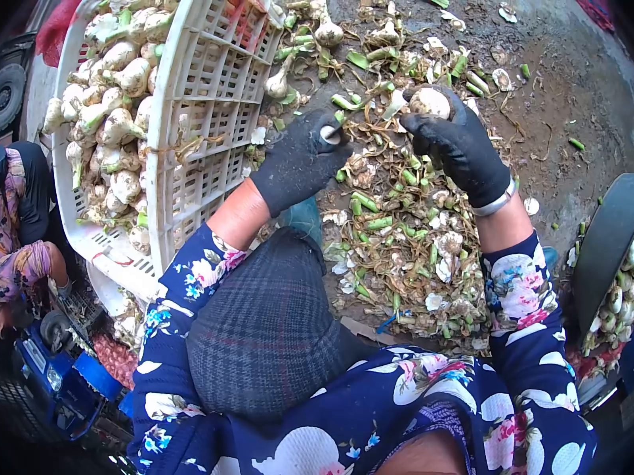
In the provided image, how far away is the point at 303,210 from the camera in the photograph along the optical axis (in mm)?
452

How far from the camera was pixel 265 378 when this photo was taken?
0.147m

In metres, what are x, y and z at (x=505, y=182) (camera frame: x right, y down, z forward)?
(0.182, -0.054, 0.180)

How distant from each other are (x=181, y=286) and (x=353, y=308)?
19.13 inches

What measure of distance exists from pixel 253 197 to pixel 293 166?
0.050 meters

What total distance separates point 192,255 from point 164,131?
138mm

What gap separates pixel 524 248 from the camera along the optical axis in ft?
0.598

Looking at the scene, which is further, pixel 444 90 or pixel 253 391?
pixel 444 90

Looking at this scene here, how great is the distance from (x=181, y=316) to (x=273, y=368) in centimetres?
12.5

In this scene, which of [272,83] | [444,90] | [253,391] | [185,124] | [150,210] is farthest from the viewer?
[272,83]

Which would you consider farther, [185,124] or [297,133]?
[185,124]

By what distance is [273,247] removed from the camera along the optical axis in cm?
31.3

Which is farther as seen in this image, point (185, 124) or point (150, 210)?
point (185, 124)

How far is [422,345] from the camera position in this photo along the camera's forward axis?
649mm

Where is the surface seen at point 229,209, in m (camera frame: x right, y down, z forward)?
(-0.094, -0.029, 0.247)

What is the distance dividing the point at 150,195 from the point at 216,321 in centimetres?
15.6

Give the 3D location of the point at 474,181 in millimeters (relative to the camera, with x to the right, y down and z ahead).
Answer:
(153, -55, 197)

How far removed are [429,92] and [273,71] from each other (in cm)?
33.0

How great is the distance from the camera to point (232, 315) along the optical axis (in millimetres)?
186

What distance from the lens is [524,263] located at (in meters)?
0.182

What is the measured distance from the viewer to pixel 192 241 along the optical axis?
9.57 inches

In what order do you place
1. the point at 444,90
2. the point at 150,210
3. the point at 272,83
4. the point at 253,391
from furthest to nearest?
the point at 272,83
the point at 150,210
the point at 444,90
the point at 253,391

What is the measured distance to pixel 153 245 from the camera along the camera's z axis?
0.815 feet
